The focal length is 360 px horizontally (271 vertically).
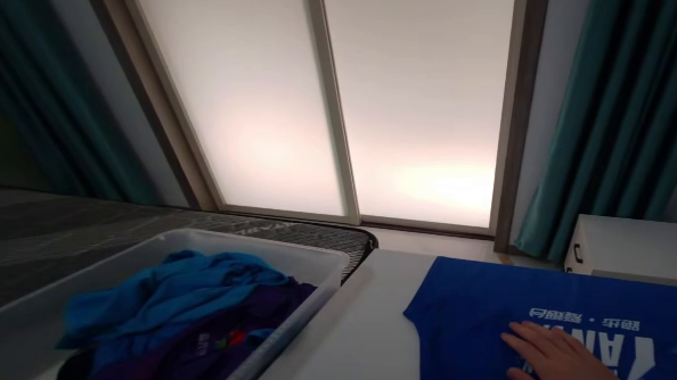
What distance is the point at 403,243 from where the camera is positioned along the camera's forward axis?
6.391 ft

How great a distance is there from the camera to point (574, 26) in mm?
917

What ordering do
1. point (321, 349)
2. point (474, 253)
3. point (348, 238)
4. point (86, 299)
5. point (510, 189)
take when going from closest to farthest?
point (321, 349), point (86, 299), point (348, 238), point (510, 189), point (474, 253)

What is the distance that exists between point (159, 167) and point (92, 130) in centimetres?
34.3

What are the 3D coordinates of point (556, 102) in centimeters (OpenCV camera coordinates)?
(70.8, -39.9, 105.0)

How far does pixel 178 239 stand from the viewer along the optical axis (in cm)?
69.1

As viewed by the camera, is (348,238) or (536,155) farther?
(536,155)

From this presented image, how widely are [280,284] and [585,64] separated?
1.109 m

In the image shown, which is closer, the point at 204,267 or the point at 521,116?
the point at 204,267

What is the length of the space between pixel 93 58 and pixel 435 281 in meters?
2.124

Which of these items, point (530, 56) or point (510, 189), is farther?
point (510, 189)

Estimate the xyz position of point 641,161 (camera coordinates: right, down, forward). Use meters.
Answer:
(1.006, -0.137, 0.972)

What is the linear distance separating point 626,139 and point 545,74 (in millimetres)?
408

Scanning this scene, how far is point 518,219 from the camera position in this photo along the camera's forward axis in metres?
1.419

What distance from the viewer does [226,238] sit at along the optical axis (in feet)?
2.153

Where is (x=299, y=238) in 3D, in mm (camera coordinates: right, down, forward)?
(-98, 183, 1120)

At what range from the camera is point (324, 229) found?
1127 millimetres

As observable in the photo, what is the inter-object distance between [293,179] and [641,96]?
1.782 m

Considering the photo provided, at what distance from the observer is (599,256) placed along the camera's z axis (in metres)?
0.950

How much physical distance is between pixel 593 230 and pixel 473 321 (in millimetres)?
937

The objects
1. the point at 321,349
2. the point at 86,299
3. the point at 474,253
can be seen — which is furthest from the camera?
the point at 474,253

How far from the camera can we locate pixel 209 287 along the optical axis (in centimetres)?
60.7

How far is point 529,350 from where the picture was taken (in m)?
0.354
